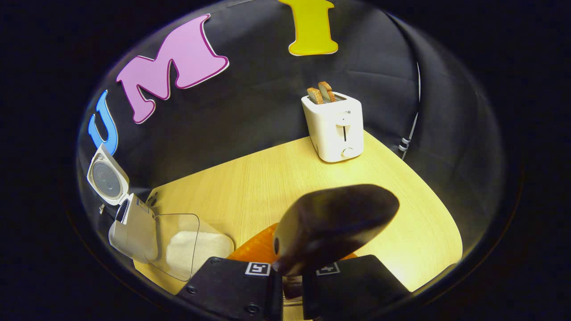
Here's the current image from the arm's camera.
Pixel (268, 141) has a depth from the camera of 50 cm.
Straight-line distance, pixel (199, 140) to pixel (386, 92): 67 cm.
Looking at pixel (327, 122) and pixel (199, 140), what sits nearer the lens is pixel (327, 122).
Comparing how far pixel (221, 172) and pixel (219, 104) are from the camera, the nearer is pixel (219, 104).
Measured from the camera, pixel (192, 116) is 34 cm away.
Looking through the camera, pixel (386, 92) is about 34 cm away.
